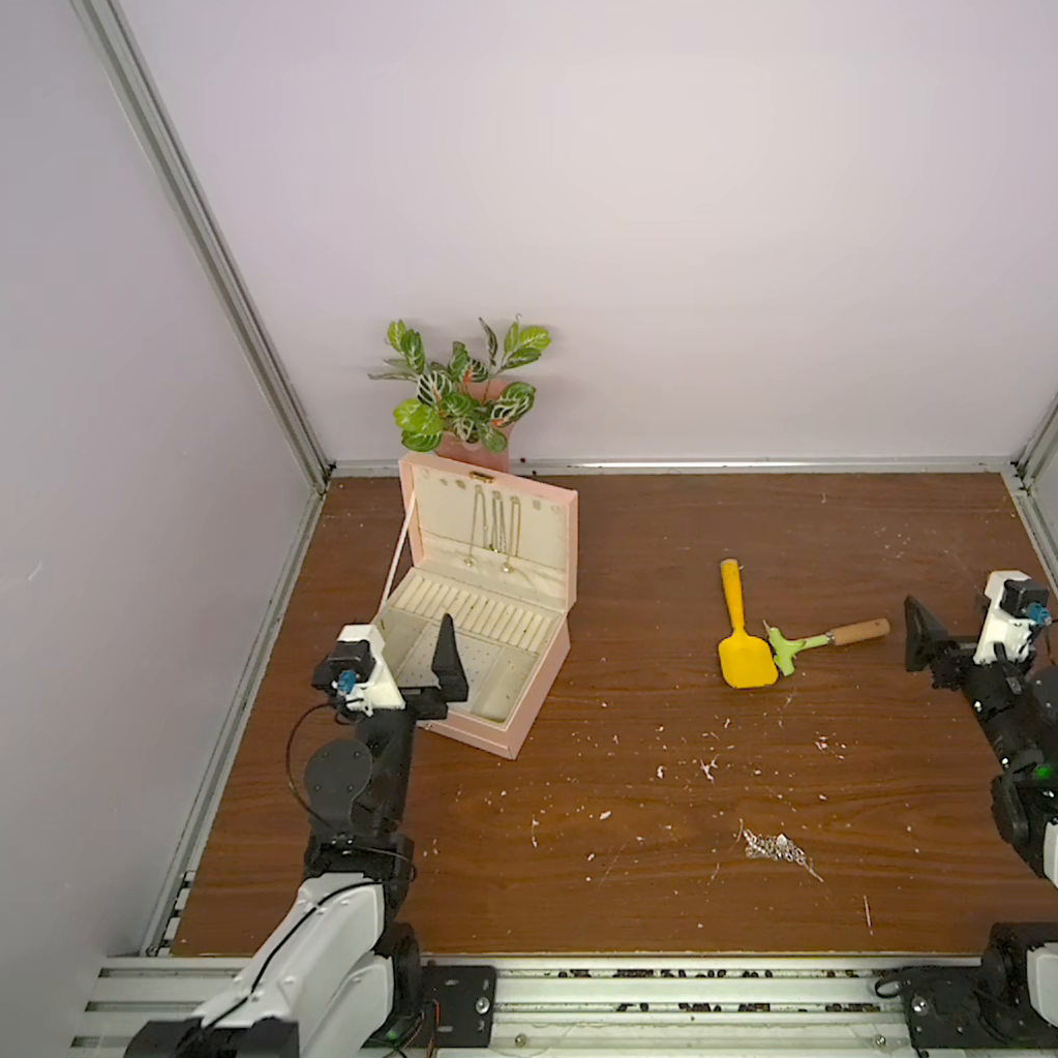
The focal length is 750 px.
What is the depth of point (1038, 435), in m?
1.207
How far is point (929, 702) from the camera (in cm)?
96.5
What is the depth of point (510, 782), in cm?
90.7
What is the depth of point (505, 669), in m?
0.950
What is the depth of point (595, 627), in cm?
104.8
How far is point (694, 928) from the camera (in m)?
0.798
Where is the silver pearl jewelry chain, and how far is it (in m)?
(779, 845), 0.852 m
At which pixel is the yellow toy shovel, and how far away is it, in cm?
(746, 659), 99.8 cm
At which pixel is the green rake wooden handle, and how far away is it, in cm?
(785, 650), 101.5 cm
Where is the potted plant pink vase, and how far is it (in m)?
(461, 407), 0.906 m
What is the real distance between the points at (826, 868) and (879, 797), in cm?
11.0
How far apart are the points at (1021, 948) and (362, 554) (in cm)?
96.8
